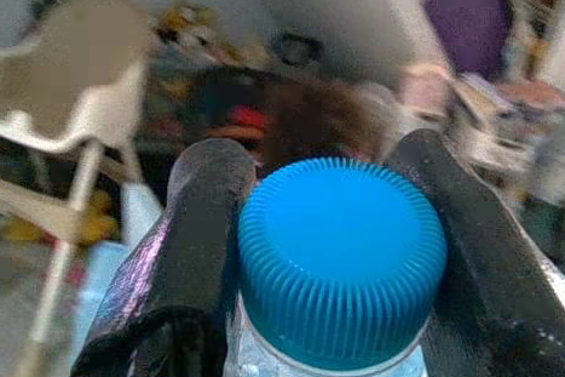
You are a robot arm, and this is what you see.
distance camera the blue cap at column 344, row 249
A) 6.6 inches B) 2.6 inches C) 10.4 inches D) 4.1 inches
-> B
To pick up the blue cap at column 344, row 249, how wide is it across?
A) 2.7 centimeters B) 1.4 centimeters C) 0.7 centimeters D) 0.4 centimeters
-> A
